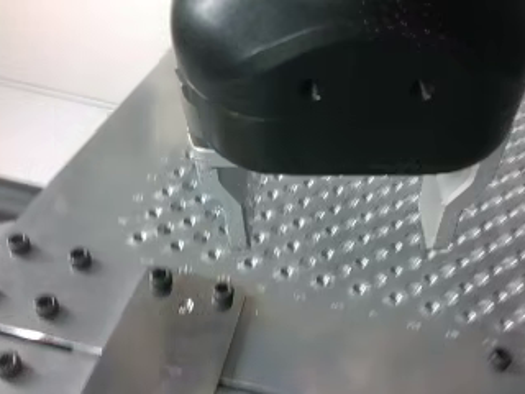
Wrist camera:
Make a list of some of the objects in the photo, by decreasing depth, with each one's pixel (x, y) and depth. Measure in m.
1. black bolt: [499, 358], 0.244 m
2. black bolt: [18, 243], 0.243 m
3. black bolt: [79, 258], 0.243 m
4. black bolt: [223, 293], 0.243 m
5. black bolt: [159, 278], 0.236 m
6. black bolt: [46, 306], 0.220 m
7. metal bracket plate: [178, 340], 0.219 m

